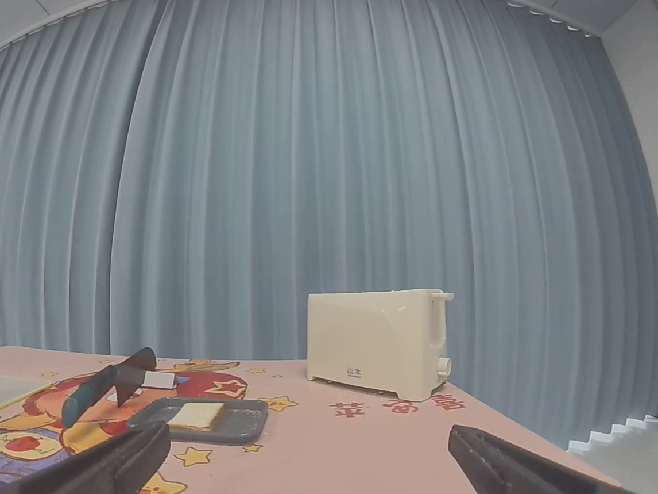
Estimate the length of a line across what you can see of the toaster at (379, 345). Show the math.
Real span: about 15.0 cm
Edge pixels: (379, 390), (380, 292)
Span in the image = sqrt((380 - 379)^2 + (390 - 292)^2) = 98 px
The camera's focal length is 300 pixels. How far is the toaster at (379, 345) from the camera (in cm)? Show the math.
Depth = focal length * real span / span in the image = 300 * 15.0 / 98 = 45.9 cm
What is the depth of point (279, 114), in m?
1.27
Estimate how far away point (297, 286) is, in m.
1.21
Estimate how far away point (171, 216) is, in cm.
124.7
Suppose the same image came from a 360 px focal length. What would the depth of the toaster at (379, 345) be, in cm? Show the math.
Depth = focal length * real span / span in the image = 360 * 15.0 / 98 = 55.1 cm
